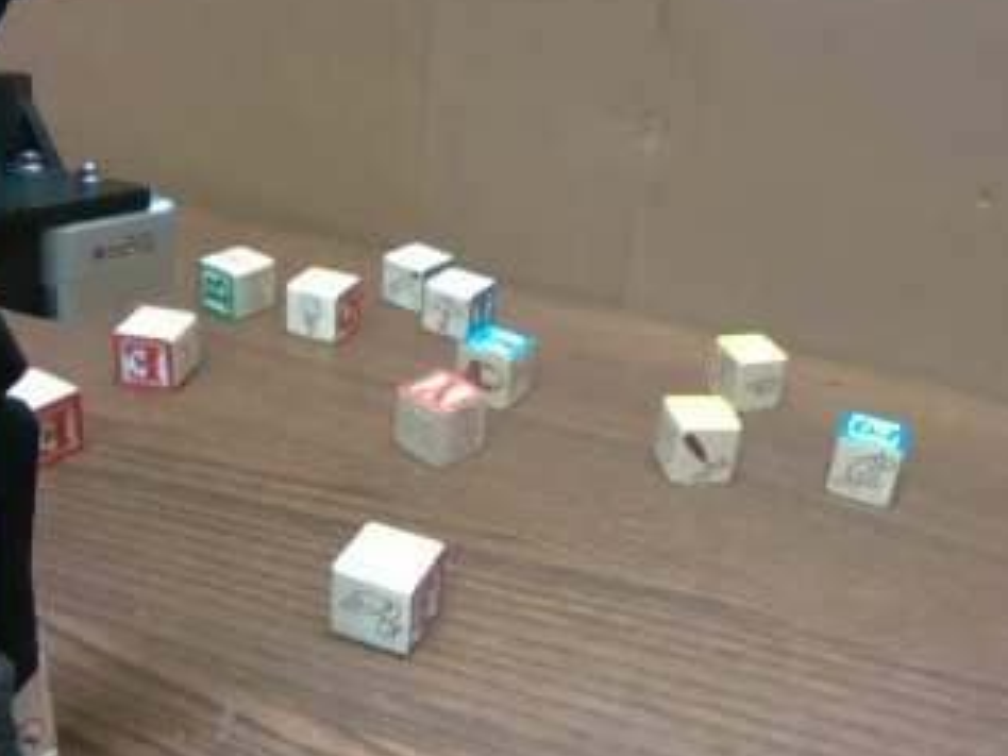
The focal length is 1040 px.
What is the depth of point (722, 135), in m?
0.600
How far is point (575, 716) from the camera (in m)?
0.344
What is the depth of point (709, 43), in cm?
58.5
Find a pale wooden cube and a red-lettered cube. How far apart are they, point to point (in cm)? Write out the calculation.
Pale wooden cube: pixel (387, 566), depth ≈ 35.8 cm
Red-lettered cube: pixel (161, 333), depth ≈ 49.4 cm
Gap in the image plane ≈ 15.3 cm
Depth gap = 49.4 - 35.8 = 13.6 cm
Total distance = √(gap in the image plane² + depth gap²) = √(15.3² + 13.6²) = 20.5 cm
